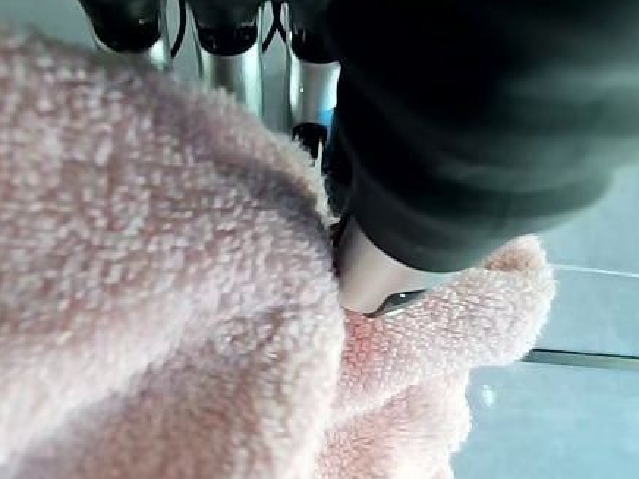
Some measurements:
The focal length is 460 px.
Question: The point at (x=128, y=112) or the point at (x=598, y=123): which one is nearer the camera? Return JSON.
Answer: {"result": "point at (x=598, y=123)"}

Question: Which one's further back, the point at (x=22, y=138) or the point at (x=474, y=314)? Return JSON.
Answer: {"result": "point at (x=474, y=314)"}

Question: Where along the depth axis is the point at (x=101, y=129), counting from the camera? [millimeters] Return JSON.
Answer: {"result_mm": 95}

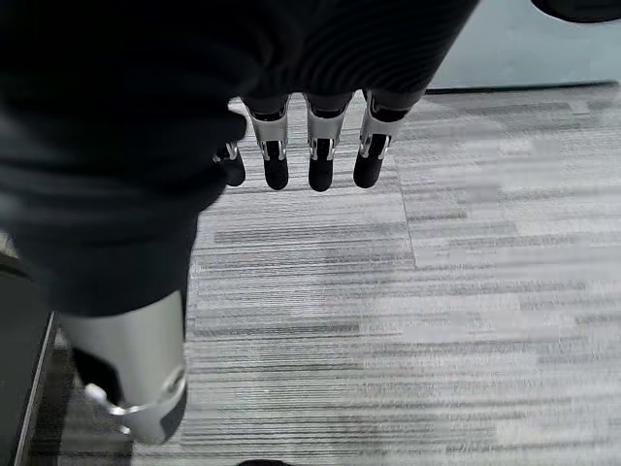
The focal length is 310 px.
Question: The point at (x=451, y=185) or the point at (x=378, y=28): which one is nearer the camera? Return JSON.
Answer: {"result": "point at (x=378, y=28)"}

Question: Where along the depth axis is the point at (x=492, y=278), counting from the camera? [millimeters] Return JSON.
Answer: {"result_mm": 613}

